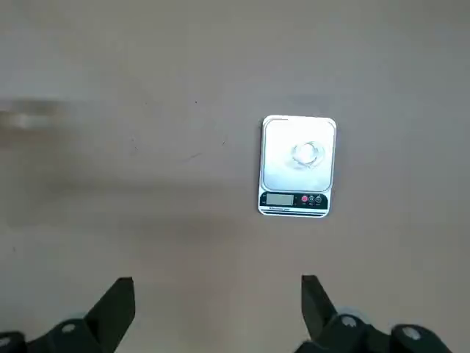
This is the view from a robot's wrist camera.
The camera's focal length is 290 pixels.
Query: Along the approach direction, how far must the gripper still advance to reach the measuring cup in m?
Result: 0.418
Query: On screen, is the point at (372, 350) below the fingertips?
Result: Yes.
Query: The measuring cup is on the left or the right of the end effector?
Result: right
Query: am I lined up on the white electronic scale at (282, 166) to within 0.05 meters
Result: No.
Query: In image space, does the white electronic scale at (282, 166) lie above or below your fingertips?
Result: Above.
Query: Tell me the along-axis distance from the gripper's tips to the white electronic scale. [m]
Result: 0.419
